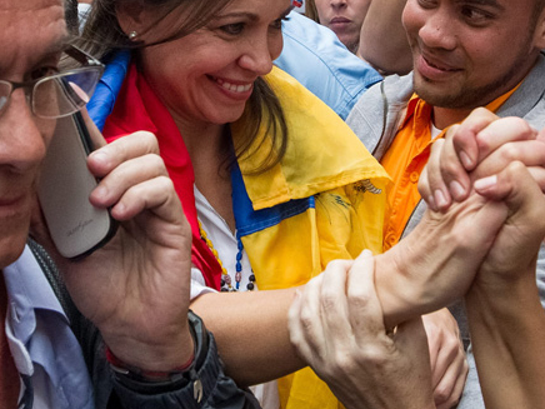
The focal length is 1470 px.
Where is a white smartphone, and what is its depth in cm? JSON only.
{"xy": [73, 191], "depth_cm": 94.5}
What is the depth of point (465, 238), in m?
0.919
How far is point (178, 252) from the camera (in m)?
0.967
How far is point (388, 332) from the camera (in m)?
0.961
